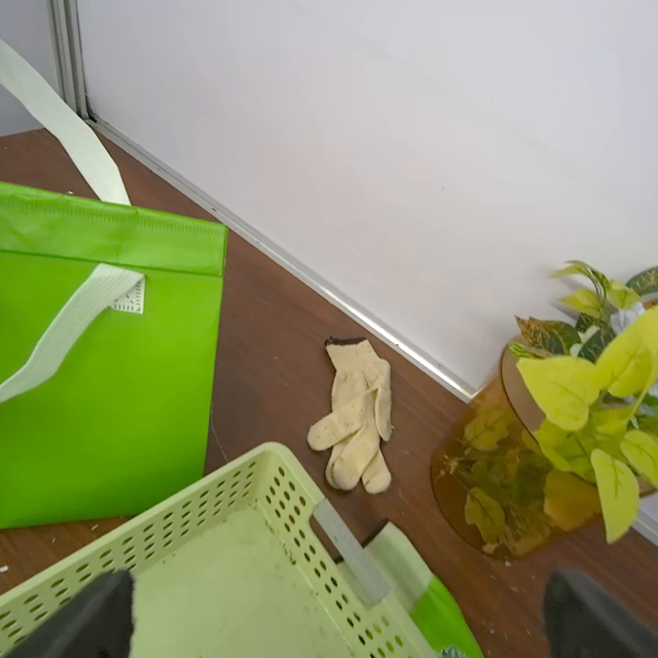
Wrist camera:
In the approach direction, what's the distance between the fingertips and the pale green perforated basket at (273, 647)?
(A) 16 centimetres
(B) 9 centimetres
(C) 28 centimetres
A

How far forward, along the gripper's axis, is the cream glove from the tips of the jaws?
(A) 24 centimetres
(B) 35 centimetres
B

Operator here: in the gripper camera, should I jog up or down to aim at the pale green perforated basket?
(A) down
(B) up
A

sideways move needed to align with the pale green perforated basket?
(A) left 4 centimetres
(B) right 4 centimetres
A

Check: the cream glove lies to the left of the end effector?
(A) No
(B) Yes
A

